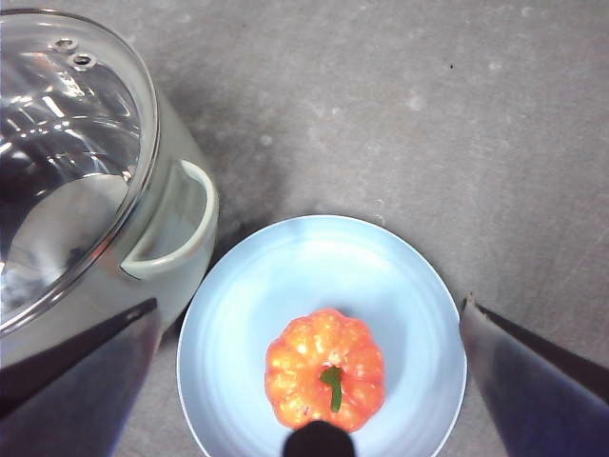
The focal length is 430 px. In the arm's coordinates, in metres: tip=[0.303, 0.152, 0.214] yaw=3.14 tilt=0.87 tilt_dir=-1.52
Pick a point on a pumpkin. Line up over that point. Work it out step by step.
Pumpkin: pixel (324, 367)
Going straight down, the gripper lands at: (323, 381)
Error right in the picture ≈ 0.001 m
Error up in the picture ≈ 0.008 m
Picture right, in the arm's axes = (cos(yaw), sin(yaw)) = (cos(3.14), sin(3.14)) = (-1.000, 0.002)
Picture up, in the arm's axes = (-sin(yaw), cos(yaw)) = (-0.002, -1.000)
Move = error right × picture right + error up × picture up = 0.001 × (-1.000, 0.002) + 0.008 × (-0.002, -1.000) = (-0.001, -0.008) m
Goal = tip + move = (0.303, 0.152) + (-0.001, -0.008) = (0.302, 0.144) m
Distance to move = √((-0.001)² + (-0.008)²) = 0.008 m
Already lined up (within 0.02 m)? 0.008 < 0.02, so yes
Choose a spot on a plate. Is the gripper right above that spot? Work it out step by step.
Plate: pixel (314, 256)
Going straight down, the gripper lands at: (323, 381)
Error right in the picture ≈ -0.008 m
Error up in the picture ≈ 0.104 m
Picture right, in the arm's axes = (cos(yaw), sin(yaw)) = (cos(3.14), sin(3.14)) = (-1.000, 0.002)
Picture up, in the arm's axes = (-sin(yaw), cos(yaw)) = (-0.002, -1.000)
Move = error right × picture right + error up × picture up = -0.008 × (-1.000, 0.002) + 0.104 × (-0.002, -1.000) = (0.008, -0.104) m
Goal = tip + move = (0.303, 0.152) + (0.008, -0.104) = (0.311, 0.048) m
Distance to move = √(0.008² + (-0.104)²) = 0.104 m
Lined up (within 0.02 m)? 0.104 ≥ 0.02, so no
